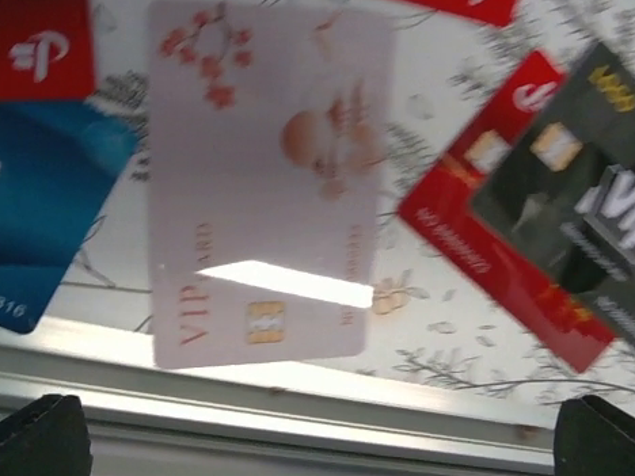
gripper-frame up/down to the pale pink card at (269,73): Up: 1.8 inches.
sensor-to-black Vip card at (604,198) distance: 6.2 inches.
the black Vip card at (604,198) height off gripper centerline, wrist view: Up: 0.3 inches.
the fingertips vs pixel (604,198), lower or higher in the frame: Lower.
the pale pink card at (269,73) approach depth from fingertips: 2.2 inches.
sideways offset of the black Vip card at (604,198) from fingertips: Right: 3.0 inches.
